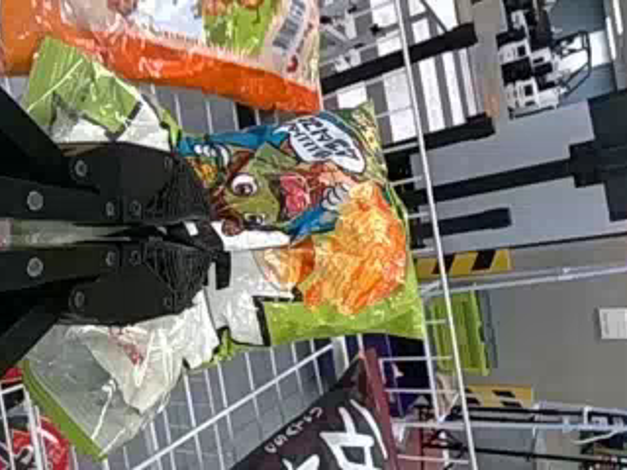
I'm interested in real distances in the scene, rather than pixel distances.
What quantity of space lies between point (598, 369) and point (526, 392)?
0.321 meters

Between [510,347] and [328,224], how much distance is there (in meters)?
1.929

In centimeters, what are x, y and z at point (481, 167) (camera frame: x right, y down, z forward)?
(76.8, -30.9, 187.7)

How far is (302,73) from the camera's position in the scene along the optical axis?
0.295 meters

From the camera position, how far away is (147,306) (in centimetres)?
16.0

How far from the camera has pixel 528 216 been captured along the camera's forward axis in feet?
5.843

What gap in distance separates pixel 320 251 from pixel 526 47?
963.8 cm

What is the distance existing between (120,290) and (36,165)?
4.7 cm

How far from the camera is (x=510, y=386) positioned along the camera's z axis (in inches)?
72.92

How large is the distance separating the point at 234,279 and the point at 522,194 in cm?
185.6

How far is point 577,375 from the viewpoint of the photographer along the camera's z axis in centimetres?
169.4

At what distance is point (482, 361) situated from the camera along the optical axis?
1604 mm

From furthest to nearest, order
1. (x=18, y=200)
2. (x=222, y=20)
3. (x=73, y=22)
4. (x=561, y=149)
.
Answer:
(x=561, y=149)
(x=222, y=20)
(x=73, y=22)
(x=18, y=200)

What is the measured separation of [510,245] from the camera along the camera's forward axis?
1.840 metres

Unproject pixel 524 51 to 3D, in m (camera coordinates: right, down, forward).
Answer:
(4.194, -3.652, 8.039)

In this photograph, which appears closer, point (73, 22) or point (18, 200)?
point (18, 200)

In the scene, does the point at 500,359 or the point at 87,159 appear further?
the point at 500,359

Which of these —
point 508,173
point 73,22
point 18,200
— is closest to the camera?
point 18,200

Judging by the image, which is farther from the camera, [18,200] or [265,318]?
[265,318]

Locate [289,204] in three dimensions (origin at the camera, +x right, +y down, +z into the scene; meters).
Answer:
(-0.012, -0.015, 0.216)

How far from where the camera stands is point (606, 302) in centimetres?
162.3

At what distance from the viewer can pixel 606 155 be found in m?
0.960

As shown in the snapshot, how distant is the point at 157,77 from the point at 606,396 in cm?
205.3
